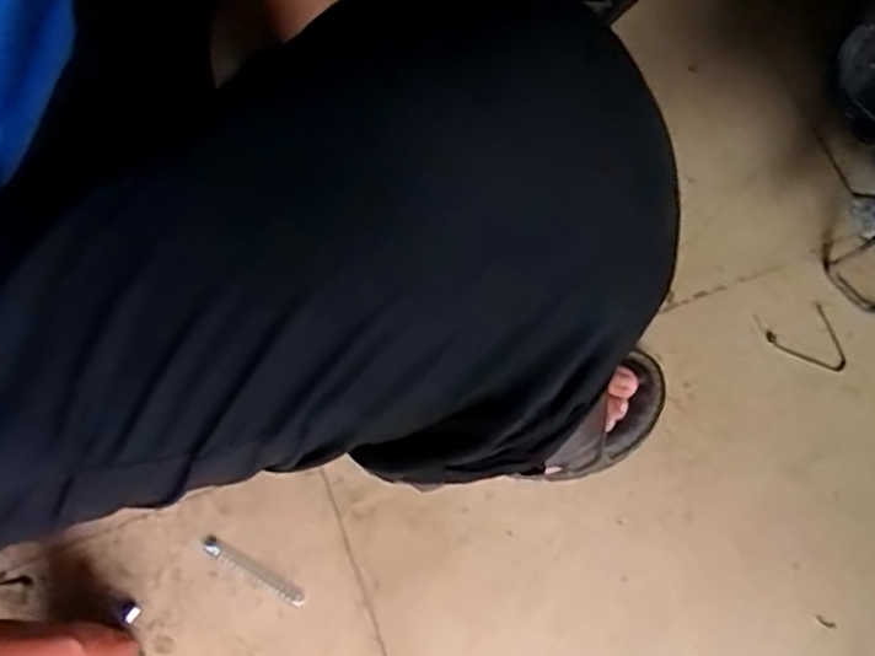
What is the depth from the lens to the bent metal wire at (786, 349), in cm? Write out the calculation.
Opposite edges: (753, 314), (844, 369)
Actual size across the line of sight ~ 10.4 cm
Size in the image = sqrt((844 - 753)**2 + (369 - 314)**2) = 106 px
Focal length ~ 770 px
Depth = focal length * actual size / size in the image = 770 * 10.4 / 106 = 75.5 cm
